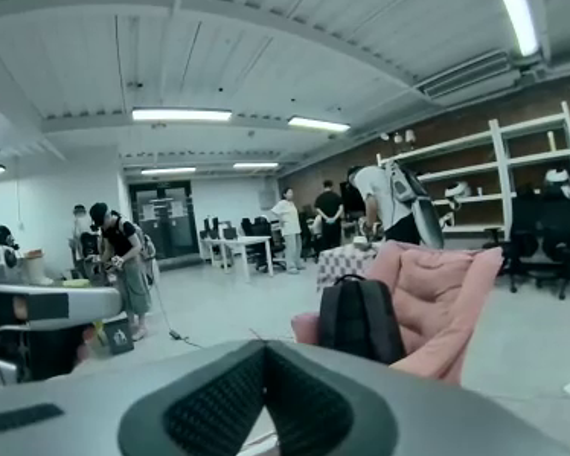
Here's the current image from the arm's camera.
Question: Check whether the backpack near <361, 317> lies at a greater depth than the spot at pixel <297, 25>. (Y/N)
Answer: N

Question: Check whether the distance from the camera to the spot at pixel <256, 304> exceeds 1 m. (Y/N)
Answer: Y

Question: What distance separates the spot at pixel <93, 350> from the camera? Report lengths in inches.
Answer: 68.4 in

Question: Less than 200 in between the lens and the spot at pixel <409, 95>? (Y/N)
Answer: Y

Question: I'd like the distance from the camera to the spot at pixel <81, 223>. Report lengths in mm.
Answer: 2902 mm

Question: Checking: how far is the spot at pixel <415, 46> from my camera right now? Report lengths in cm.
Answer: 216.4 cm

